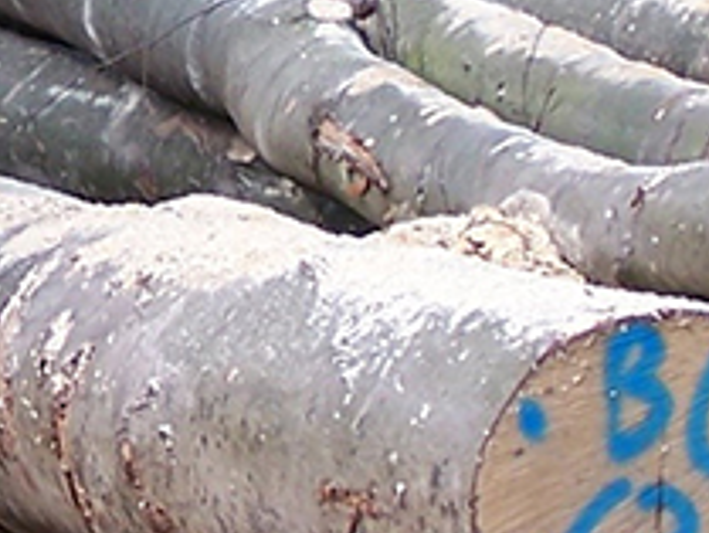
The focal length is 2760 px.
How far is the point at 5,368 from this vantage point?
389 cm

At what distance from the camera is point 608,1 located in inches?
202

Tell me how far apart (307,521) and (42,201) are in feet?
3.80

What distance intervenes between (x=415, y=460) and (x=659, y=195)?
3.28 ft

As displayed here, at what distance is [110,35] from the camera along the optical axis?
17.9 feet

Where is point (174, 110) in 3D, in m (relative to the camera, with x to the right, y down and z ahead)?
(-0.35, -0.31, 5.41)

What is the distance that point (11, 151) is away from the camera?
224 inches

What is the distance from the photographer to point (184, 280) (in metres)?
3.67

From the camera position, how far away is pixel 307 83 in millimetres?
4811

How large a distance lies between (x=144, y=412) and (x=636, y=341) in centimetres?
75

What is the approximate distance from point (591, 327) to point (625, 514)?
0.22 meters

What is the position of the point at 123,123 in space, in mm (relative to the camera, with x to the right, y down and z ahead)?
(-457, -283, 5476)

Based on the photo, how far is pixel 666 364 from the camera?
314cm

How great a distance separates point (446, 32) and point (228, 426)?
1.75 metres

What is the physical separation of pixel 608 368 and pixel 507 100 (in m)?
1.76

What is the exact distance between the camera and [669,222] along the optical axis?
3.97m

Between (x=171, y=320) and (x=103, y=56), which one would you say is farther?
(x=103, y=56)

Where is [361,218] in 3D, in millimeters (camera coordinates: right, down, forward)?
(12, -83, 4823)

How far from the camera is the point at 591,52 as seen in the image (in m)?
4.77
